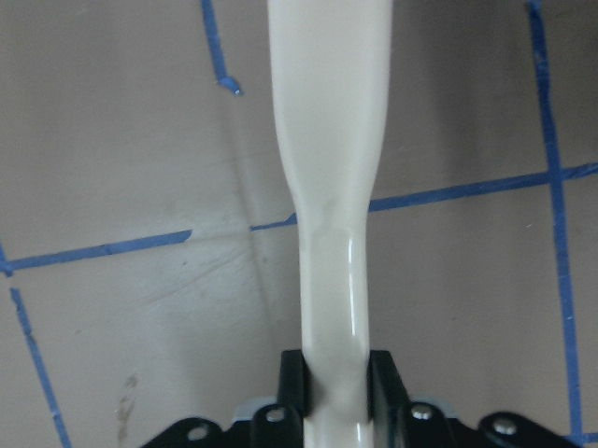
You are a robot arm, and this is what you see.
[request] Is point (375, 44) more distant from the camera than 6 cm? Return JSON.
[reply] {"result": true}
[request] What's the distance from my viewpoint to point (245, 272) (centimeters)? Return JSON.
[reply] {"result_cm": 38}
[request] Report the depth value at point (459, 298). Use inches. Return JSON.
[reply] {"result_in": 14}
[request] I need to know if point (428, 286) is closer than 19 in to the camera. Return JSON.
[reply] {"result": true}
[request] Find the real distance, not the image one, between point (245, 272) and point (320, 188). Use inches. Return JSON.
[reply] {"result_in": 10}
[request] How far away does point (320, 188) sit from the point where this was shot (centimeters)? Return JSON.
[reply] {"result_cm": 14}
